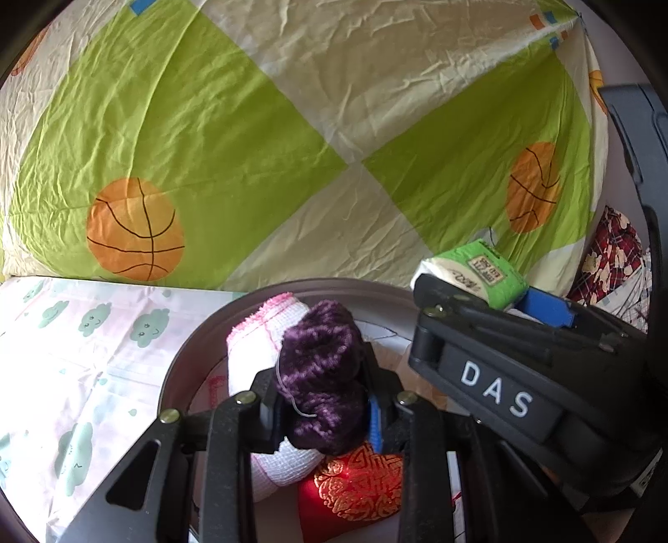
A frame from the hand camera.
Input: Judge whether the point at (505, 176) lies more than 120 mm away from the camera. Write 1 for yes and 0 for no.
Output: 1
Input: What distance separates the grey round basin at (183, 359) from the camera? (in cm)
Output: 14.0 cm
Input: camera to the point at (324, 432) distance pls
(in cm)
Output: 7.2 cm
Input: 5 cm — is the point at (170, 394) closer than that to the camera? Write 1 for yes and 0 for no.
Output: 0
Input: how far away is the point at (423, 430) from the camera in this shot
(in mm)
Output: 62 mm
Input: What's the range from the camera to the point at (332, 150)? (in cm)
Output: 22.5 cm
